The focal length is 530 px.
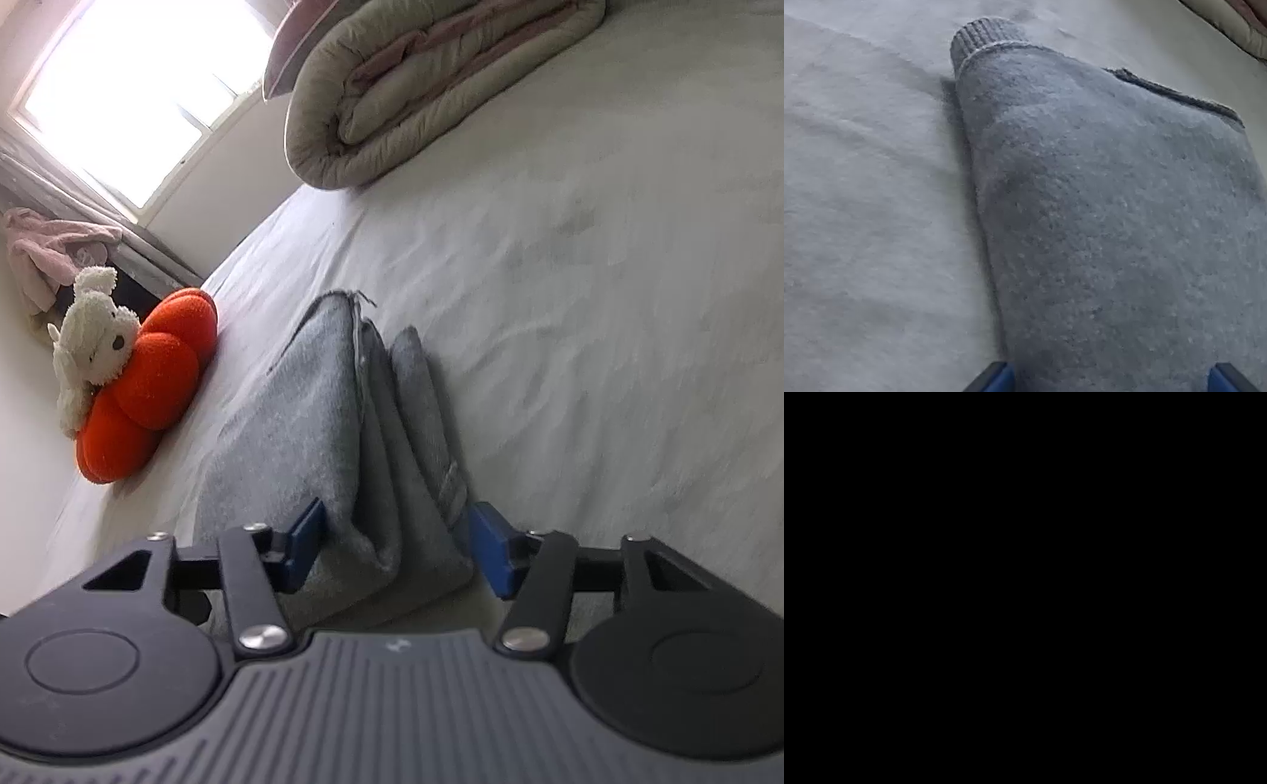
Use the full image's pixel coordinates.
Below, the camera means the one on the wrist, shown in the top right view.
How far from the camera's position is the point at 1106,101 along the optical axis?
212 millimetres

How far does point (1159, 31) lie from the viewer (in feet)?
1.73

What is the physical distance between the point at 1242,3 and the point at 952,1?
617 mm

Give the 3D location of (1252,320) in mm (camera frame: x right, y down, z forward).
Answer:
(80, 43, 174)

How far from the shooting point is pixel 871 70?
0.651 ft

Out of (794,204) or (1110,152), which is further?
(1110,152)

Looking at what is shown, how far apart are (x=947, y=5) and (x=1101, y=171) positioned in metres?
0.15

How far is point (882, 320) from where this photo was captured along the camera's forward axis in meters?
0.14

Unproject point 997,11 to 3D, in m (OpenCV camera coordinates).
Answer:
(-0.019, -0.111, 0.310)

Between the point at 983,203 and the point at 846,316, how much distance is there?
2.46 inches

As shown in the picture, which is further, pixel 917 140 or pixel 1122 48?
pixel 1122 48

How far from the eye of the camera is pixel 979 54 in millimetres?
210

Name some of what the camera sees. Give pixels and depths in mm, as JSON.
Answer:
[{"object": "folded grey sweater", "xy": [1117, 261], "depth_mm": 160}]

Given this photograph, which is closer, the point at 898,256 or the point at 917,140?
the point at 898,256

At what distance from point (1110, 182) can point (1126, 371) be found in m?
0.07

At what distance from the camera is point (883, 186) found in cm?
17.2

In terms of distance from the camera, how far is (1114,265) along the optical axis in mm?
159

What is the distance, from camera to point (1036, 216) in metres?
0.16
